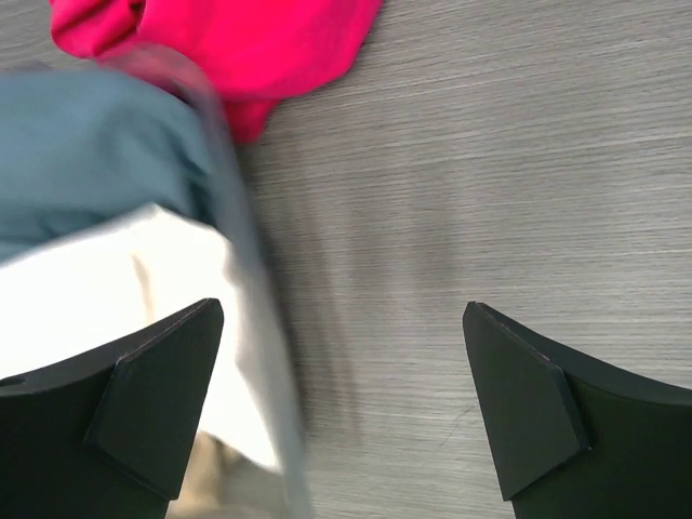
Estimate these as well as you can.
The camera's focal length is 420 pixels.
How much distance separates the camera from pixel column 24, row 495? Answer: 6.5 centimeters
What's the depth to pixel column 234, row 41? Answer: 25.7 centimeters
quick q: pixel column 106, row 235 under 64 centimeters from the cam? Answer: yes
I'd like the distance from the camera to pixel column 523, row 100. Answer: 25.8 centimeters
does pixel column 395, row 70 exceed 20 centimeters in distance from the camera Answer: yes
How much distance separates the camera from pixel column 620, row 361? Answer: 24.9 centimeters
